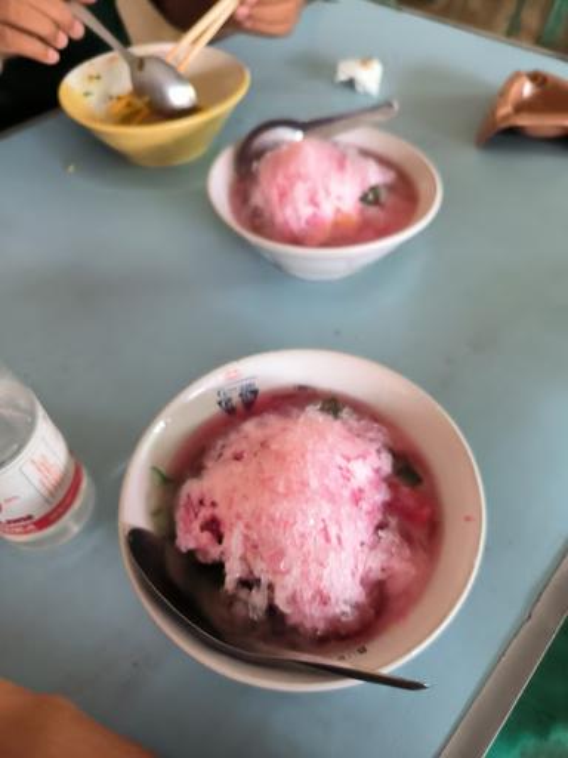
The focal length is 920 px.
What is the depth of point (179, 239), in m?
0.66
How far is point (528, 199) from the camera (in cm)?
67.8
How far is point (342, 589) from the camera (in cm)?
42.5
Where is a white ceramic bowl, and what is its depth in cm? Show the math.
Pixel: (391, 409)
Edges: (151, 424), (479, 560)
Apparent span = sqrt((479 - 151)^2 + (560 - 424)^2) = 355 px
Physical span ≈ 17.4 cm
Depth = focal length * physical span / apparent span = 920 * 17.4 / 355 = 45.1 cm
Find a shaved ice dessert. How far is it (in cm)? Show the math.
Pixel: (308, 514)
Edges: (193, 446), (426, 579)
Apparent span = sqrt((426 - 193)^2 + (579 - 446)^2) = 268 px
Physical span ≈ 12.9 cm
Depth = focal length * physical span / apparent span = 920 * 12.9 / 268 = 44.3 cm
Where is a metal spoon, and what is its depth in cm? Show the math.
Pixel: (216, 618)
Edges: (127, 544), (423, 689)
Apparent span = sqrt((423 - 127)^2 + (689 - 544)^2) = 330 px
Physical span ≈ 15.1 cm
Depth = focal length * physical span / apparent span = 920 * 15.1 / 330 = 42.1 cm
